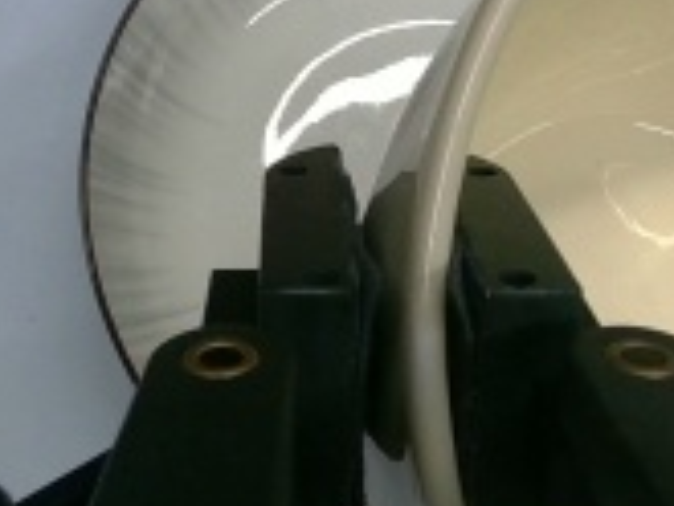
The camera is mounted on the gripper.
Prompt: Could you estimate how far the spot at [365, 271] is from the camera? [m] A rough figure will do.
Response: The distance from the camera to the spot at [365, 271] is 0.09 metres.

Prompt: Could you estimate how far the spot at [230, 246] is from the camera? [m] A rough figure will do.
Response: The distance from the camera to the spot at [230, 246] is 0.22 metres.

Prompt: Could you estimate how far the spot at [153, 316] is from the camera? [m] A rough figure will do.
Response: The distance from the camera to the spot at [153, 316] is 0.20 metres.

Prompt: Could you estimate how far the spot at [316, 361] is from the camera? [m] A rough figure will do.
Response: The distance from the camera to the spot at [316, 361] is 0.08 metres.

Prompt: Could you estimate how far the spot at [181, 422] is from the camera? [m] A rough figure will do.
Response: The distance from the camera to the spot at [181, 422] is 0.07 metres.

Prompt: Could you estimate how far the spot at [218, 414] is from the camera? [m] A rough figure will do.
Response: The distance from the camera to the spot at [218, 414] is 0.07 metres.

